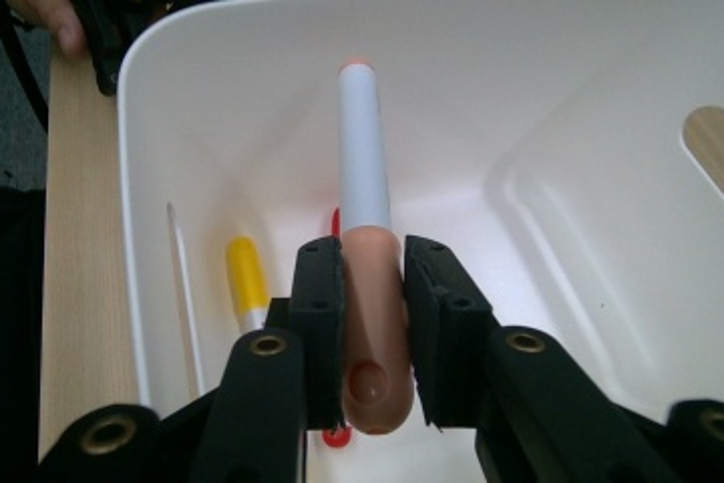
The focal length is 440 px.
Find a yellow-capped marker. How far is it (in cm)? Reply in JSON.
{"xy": [248, 286], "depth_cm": 23.8}
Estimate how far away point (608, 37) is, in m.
0.21
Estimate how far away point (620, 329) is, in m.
0.26
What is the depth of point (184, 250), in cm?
17.3
